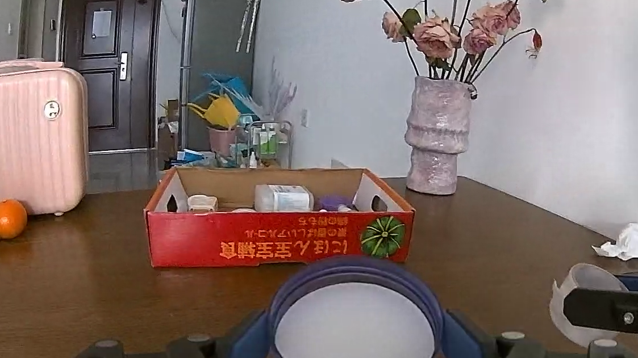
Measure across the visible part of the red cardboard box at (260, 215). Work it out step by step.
Actual size ≈ 32.9 cm
Edge pixels: (144, 218), (415, 213)
Size in pixels = √((415 - 144)² + (218 - 213)²) = 271 px
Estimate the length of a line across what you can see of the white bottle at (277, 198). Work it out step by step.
Actual size ≈ 9.2 cm
Edge pixels: (254, 198), (313, 198)
Size in pixels = 313 - 254 = 59 px
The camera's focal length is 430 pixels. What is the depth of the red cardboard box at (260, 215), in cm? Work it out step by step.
Depth = focal length × actual size / size in pixels = 430 × 32.9 / 271 = 52.2 cm
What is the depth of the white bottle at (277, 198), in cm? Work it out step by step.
Depth = focal length × actual size / size in pixels = 430 × 9.2 / 59 = 67.1 cm
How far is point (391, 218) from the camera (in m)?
0.526
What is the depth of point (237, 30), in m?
2.970
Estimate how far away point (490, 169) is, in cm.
103.1
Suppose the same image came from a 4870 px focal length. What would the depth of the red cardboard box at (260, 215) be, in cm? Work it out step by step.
Depth = focal length × actual size / size in pixels = 4870 × 32.9 / 271 = 591.2 cm
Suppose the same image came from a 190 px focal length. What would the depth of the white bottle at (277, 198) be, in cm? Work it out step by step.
Depth = focal length × actual size / size in pixels = 190 × 9.2 / 59 = 29.6 cm
